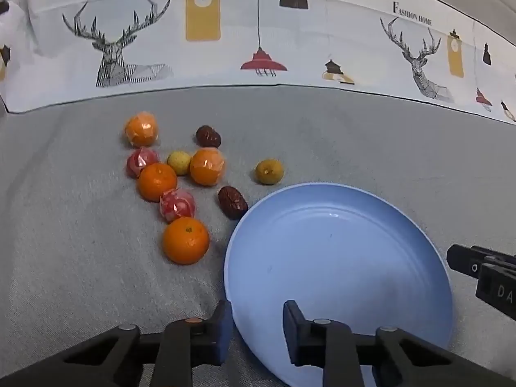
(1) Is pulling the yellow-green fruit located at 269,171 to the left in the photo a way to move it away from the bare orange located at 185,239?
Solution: No
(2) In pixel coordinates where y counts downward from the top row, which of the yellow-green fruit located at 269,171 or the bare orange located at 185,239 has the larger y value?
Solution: The bare orange
